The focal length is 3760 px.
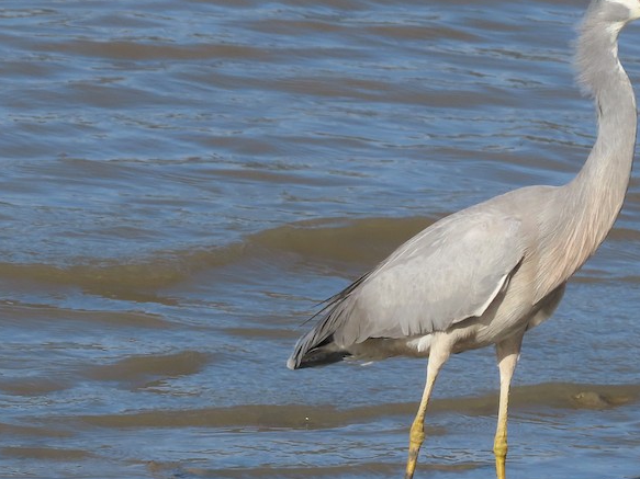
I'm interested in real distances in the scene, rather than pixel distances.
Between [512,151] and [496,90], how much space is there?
9.18ft

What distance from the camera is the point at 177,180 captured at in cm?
2449

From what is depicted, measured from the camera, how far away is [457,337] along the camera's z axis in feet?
47.3

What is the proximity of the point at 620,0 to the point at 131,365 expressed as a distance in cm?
513

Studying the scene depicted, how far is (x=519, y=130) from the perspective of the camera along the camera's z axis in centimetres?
2763

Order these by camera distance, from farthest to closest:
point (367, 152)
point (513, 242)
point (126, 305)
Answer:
point (367, 152)
point (126, 305)
point (513, 242)

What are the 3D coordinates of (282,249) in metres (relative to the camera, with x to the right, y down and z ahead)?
(-0.22, 0.06, 22.63)

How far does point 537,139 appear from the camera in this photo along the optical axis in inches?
1075

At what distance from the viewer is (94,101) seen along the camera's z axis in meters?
26.9

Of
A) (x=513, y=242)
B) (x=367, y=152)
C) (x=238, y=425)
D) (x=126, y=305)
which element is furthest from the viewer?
(x=367, y=152)

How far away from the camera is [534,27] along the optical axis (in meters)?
32.6

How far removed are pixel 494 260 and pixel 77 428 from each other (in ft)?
10.6

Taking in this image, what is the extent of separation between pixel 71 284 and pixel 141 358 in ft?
7.17

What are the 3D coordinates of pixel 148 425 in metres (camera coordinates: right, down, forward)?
(-0.77, 0.84, 16.86)

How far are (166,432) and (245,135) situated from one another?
9551 mm

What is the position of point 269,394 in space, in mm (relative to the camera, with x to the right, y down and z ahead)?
(-241, 737, 17899)

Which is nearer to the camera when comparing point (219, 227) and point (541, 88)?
point (219, 227)

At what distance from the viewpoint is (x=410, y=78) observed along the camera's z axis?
29285 millimetres

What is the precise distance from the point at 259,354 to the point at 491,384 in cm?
129

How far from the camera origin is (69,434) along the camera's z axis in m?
16.5

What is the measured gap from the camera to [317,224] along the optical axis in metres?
23.2

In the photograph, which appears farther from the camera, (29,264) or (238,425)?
(29,264)

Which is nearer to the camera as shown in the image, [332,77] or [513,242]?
[513,242]
